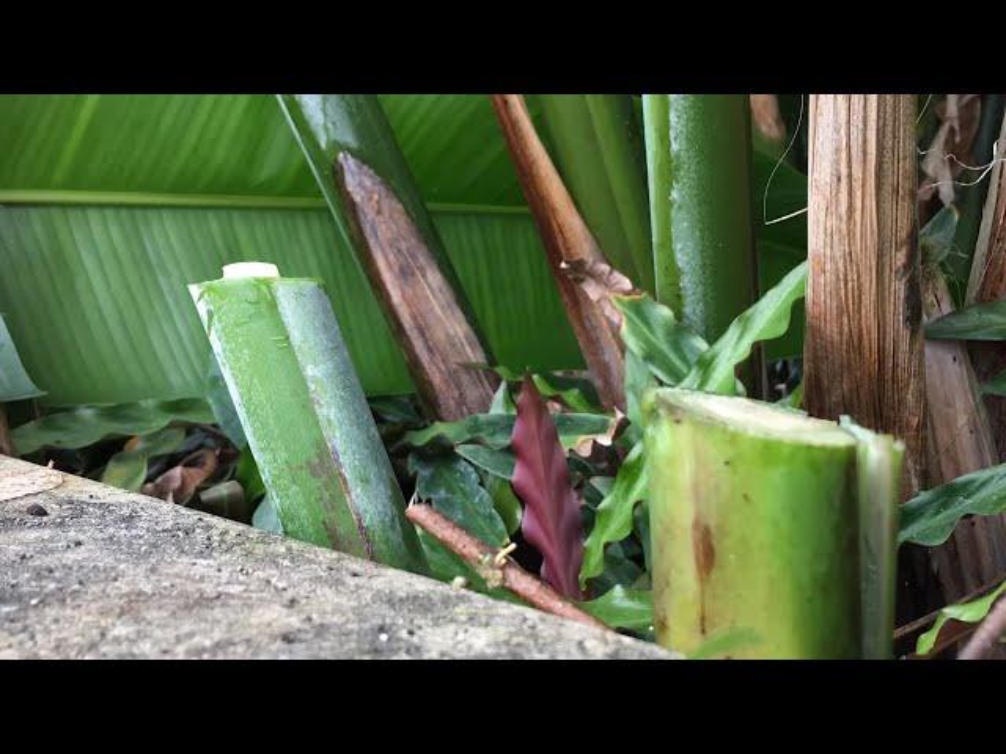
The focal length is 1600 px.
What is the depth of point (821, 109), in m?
0.864
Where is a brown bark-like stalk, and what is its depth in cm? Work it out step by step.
Pixel: (870, 288)
Edge pixels: (851, 95), (903, 618)
Apparent size = sqrt((903 - 851)**2 + (618 - 95)**2) = 526 px
Actual size ~ 28.1 cm
Distance from the camera = focal length * actual size / apparent size = 1600 * 28.1 / 526 = 85.5 cm
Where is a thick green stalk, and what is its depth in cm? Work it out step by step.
Pixel: (305, 413)
Edge pixels: (236, 266), (381, 561)
Apparent size = sqrt((381 - 236)**2 + (561 - 266)**2) = 329 px
Actual size ~ 18.4 cm
Distance from the camera = focal length * actual size / apparent size = 1600 * 18.4 / 329 = 89.5 cm
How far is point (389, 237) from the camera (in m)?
1.115
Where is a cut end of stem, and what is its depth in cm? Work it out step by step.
Pixel: (750, 417)
Edge pixels: (649, 396), (854, 440)
Apparent size = sqrt((854 - 649)**2 + (440 - 396)**2) = 210 px
Actual size ~ 8.8 cm
Distance from the camera = focal length * actual size / apparent size = 1600 * 8.8 / 210 = 67.0 cm
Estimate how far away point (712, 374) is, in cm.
89.8
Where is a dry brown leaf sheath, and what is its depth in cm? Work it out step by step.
Pixel: (565, 245)
Edge pixels: (508, 95), (621, 406)
Apparent size = sqrt((621 - 508)**2 + (406 - 95)**2) = 331 px
Actual size ~ 22.4 cm
Distance from the camera = focal length * actual size / apparent size = 1600 * 22.4 / 331 = 108.3 cm
